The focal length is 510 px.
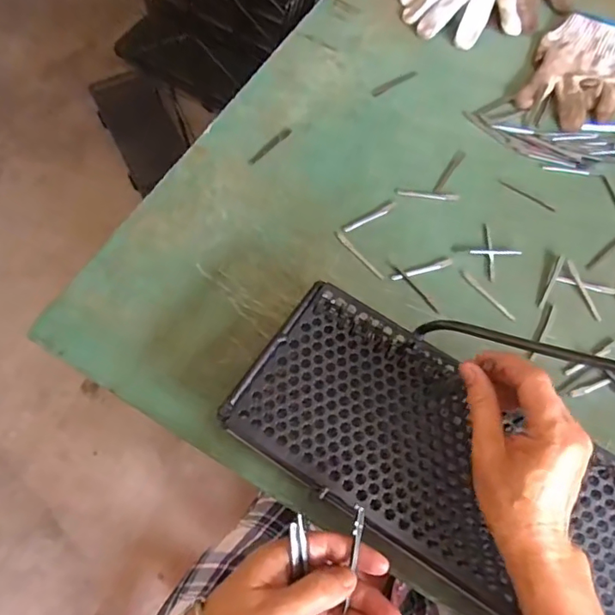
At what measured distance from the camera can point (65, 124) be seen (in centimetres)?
140.1

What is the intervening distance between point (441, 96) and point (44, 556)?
3.374 ft

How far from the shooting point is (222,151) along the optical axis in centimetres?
57.4

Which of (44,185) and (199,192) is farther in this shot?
(44,185)

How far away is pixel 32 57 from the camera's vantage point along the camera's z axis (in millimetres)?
1649

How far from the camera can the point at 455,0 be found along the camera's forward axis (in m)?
0.65

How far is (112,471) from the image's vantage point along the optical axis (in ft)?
3.37

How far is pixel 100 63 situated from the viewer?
140.8 cm

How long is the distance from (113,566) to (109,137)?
104.3 cm

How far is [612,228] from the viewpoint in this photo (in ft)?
1.82

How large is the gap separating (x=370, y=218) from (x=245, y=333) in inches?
7.33

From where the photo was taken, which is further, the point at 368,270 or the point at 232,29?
the point at 232,29

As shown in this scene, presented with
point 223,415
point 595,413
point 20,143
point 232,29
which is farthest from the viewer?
point 232,29

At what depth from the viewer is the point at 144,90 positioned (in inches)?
52.12

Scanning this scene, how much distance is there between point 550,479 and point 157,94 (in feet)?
4.41

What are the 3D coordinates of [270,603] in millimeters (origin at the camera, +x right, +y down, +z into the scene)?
(-21, 169, 293)

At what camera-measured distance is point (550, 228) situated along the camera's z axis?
0.55 meters

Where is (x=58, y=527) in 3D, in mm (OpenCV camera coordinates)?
(-475, 421, 979)

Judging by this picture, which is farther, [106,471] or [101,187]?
[101,187]

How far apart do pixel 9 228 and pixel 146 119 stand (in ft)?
1.47

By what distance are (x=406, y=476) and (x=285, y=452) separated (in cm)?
9.2

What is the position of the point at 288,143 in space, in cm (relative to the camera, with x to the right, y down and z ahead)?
(-2.2, -18.6, 58.4)

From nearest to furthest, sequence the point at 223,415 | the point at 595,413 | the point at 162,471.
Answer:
the point at 223,415 < the point at 595,413 < the point at 162,471
